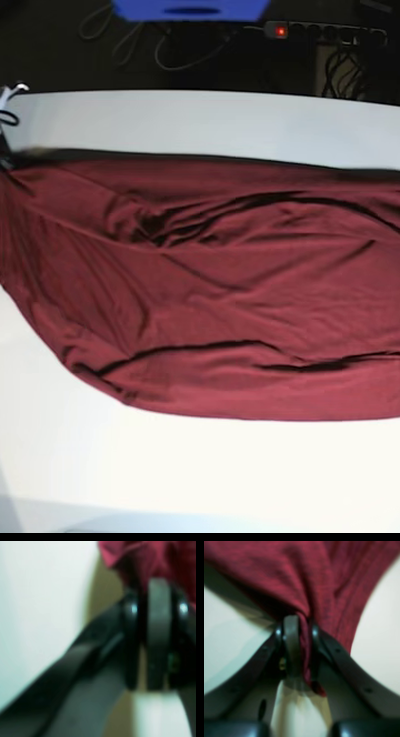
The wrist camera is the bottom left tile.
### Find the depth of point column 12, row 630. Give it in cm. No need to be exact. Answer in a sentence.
The camera sees point column 12, row 630 at a depth of 18 cm.

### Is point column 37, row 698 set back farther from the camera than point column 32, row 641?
No.

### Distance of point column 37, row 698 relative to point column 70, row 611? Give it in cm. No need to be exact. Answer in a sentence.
distance from point column 70, row 611 to point column 37, row 698 is roughly 11 cm

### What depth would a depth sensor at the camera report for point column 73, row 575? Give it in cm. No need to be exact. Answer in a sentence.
Along the camera's viewing axis, point column 73, row 575 is 17 cm out.

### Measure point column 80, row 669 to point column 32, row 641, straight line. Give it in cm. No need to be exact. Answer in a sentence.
The actual distance between point column 80, row 669 and point column 32, row 641 is close to 11 cm.

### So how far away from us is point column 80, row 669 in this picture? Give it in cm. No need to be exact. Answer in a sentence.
Point column 80, row 669 sits 7 cm from the camera.

